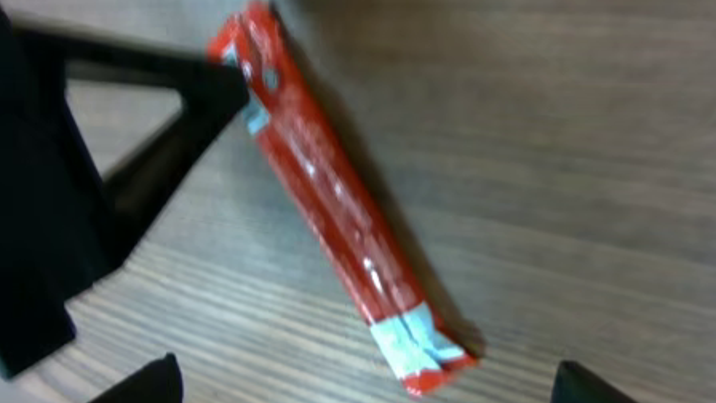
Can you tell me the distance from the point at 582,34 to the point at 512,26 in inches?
0.77

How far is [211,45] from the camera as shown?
0.628ft

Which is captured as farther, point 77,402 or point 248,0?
point 77,402

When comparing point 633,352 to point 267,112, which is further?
point 267,112

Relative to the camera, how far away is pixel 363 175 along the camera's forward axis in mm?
187

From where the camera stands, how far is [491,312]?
17.9 cm

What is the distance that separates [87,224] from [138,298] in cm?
16.8

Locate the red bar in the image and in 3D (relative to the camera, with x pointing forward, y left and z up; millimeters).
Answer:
[336,221], at (188, 8, -7)

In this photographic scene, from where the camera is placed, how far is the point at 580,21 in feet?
0.461

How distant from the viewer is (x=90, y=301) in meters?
0.293

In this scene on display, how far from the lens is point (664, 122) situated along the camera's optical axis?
0.138 meters

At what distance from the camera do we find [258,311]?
0.232 metres

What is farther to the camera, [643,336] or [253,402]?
[253,402]

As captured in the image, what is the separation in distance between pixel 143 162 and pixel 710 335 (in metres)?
0.175

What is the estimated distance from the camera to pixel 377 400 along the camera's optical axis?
0.215 meters

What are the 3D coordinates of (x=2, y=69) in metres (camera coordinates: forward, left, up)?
(0.095, 0.065, 0.024)

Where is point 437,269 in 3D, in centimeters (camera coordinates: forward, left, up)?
(18.4, -2.8, -2.4)

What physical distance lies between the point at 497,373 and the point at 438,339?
0.024 metres
